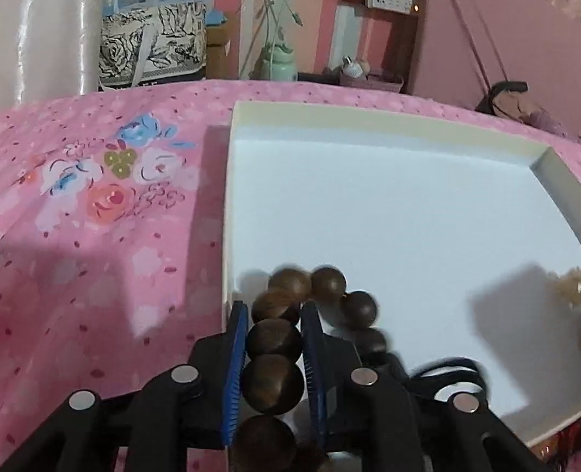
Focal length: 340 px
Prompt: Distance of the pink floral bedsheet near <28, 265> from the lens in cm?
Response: Approx. 13.6 cm.

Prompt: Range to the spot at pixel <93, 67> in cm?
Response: Approx. 38.1 cm.

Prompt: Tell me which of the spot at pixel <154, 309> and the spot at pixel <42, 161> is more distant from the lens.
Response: The spot at pixel <42, 161>.

